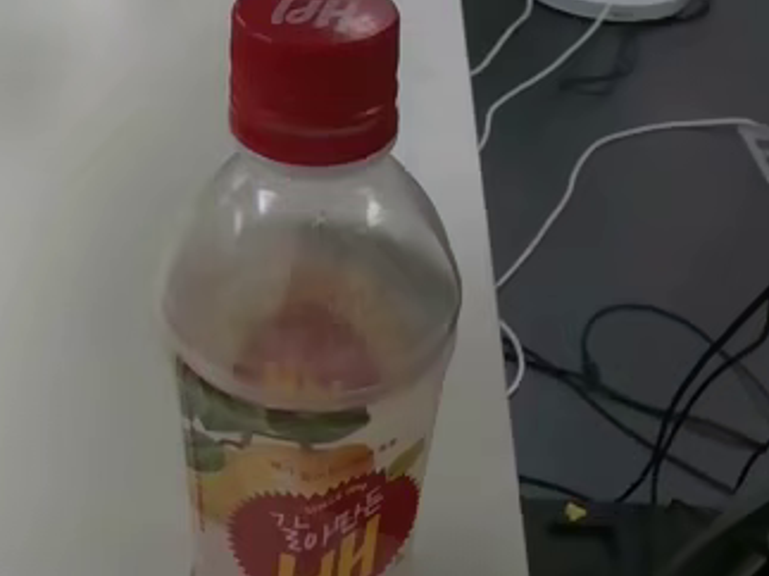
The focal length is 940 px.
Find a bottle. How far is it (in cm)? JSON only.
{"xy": [313, 384], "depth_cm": 18.7}
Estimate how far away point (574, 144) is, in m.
1.930
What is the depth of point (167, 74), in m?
0.577
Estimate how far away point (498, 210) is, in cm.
176.9
